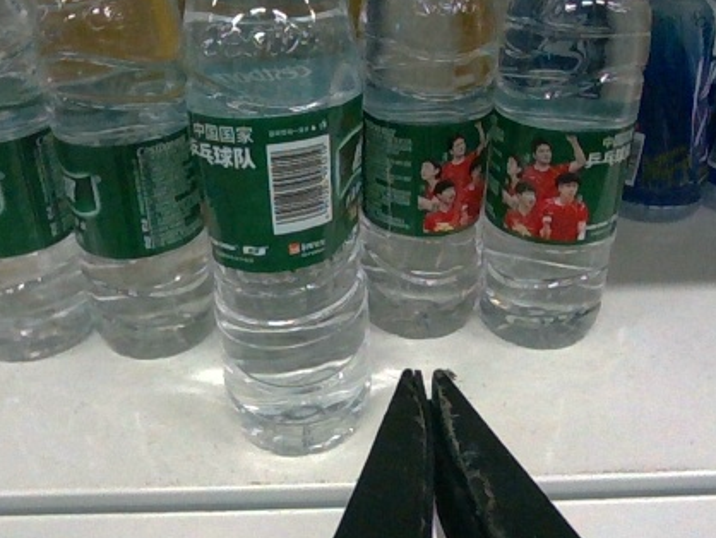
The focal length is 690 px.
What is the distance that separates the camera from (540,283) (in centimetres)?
32.0

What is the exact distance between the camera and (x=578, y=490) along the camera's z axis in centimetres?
27.5

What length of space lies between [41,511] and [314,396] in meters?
0.12

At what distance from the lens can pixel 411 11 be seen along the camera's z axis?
0.879 ft

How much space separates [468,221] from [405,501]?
25.2 centimetres

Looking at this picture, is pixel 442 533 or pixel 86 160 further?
pixel 86 160

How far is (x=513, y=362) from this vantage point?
332mm

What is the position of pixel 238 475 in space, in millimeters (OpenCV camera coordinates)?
(-47, 82, 275)

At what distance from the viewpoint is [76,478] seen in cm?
27.4

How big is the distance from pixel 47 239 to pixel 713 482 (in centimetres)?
30.3

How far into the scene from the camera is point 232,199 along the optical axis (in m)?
0.22

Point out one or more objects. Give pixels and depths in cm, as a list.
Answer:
- white shelf (684, 377): 32.3 cm

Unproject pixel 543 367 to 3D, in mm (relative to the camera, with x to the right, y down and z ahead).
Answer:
(88, 47, 328)

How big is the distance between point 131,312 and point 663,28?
0.34 meters

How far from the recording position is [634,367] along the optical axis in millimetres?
329

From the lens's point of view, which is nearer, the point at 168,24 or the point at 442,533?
the point at 442,533

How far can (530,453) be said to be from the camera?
0.28m

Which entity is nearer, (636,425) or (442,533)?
(442,533)
